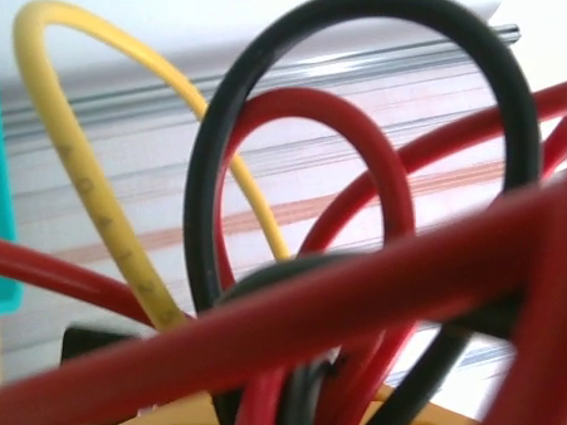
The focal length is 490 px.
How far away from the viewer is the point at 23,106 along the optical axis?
82.5 centimetres

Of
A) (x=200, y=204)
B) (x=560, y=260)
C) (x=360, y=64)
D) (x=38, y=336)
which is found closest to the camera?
(x=560, y=260)

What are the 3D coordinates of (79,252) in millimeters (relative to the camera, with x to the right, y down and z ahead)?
(-322, 63, 778)

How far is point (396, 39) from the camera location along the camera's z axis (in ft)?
2.995

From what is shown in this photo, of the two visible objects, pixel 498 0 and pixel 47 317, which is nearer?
pixel 47 317

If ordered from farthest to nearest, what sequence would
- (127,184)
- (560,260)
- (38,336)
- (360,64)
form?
1. (360,64)
2. (127,184)
3. (38,336)
4. (560,260)

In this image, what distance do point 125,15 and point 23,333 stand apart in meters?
0.505

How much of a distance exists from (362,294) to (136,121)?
85.3 cm

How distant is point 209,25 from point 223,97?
792 mm

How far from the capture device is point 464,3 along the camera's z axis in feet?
2.951

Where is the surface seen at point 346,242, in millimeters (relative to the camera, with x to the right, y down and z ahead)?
(105, 49, 820)

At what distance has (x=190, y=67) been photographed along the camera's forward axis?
34.13 inches

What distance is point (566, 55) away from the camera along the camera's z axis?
874mm

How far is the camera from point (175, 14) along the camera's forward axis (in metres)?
0.763

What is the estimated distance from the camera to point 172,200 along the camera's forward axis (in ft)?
2.666

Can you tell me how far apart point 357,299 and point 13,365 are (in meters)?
0.820

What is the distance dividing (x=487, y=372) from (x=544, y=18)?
0.645 metres

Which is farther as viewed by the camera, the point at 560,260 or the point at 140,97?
the point at 140,97

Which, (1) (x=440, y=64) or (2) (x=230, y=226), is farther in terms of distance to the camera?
(1) (x=440, y=64)

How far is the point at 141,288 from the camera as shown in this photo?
0.254 ft

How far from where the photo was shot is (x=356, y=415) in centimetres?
7.1

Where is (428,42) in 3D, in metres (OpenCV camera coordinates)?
(0.271, -0.319, 0.912)

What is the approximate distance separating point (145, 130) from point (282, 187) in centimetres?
25.4
